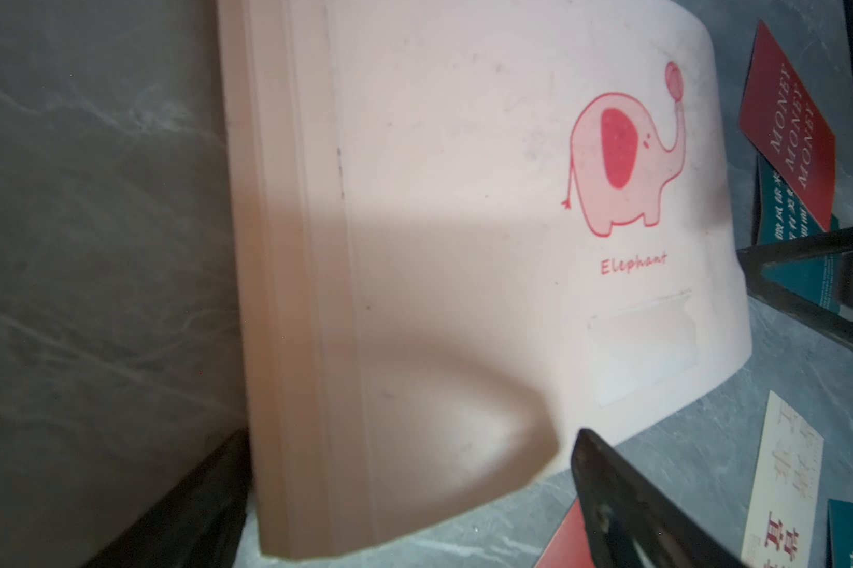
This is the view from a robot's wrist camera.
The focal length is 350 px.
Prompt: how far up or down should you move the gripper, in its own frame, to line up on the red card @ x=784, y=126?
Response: up by 4.9 centimeters

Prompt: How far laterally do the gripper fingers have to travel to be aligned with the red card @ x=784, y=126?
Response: right by 27.4 centimeters

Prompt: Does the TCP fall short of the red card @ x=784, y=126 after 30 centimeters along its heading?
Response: no

